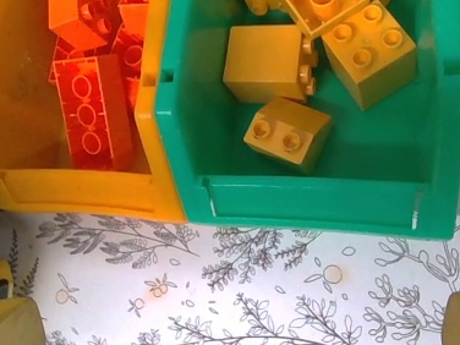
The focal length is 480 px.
Suppose the image is mirrored top-to-bottom; is the red-orange lego located at (82, 1) then positioned lower in it than the yellow-orange brick located at (371, 53)?
Answer: yes
Working leftmost-first in the camera view, which should be grasped before the other, the red-orange lego located at (82, 1) or the yellow-orange brick located at (371, 53)?
Answer: the red-orange lego
Suppose the yellow-orange brick located at (371, 53) gets carried past the red-orange lego located at (82, 1) to its far side. Would it go right or left across the image?
Answer: left
